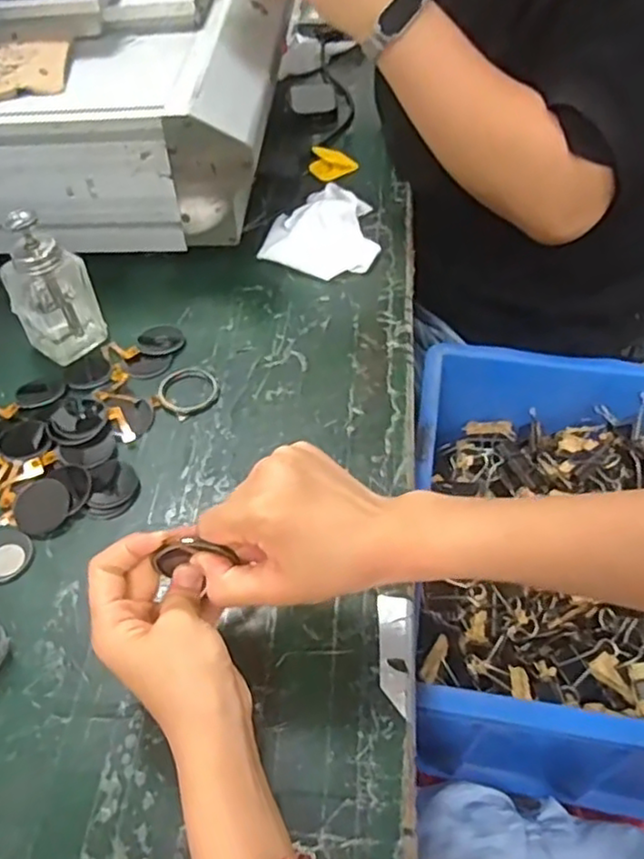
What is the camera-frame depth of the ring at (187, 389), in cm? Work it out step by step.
Edge pixels: (153, 396), (220, 396)
Real span across the line of sight: about 5.3 cm
Span in the image = 220 - 153 = 67 px
Focal length: about 680 px
Depth = focal length * real span / span in the image = 680 * 5.3 / 67 = 53.8 cm
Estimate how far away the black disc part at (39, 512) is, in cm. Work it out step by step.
Edge pixels: (41, 477), (41, 539)
Real span across the line of sight: about 4.3 cm
Span in the image = 539 - 477 = 62 px
Depth = focal length * real span / span in the image = 680 * 4.3 / 62 = 47.2 cm
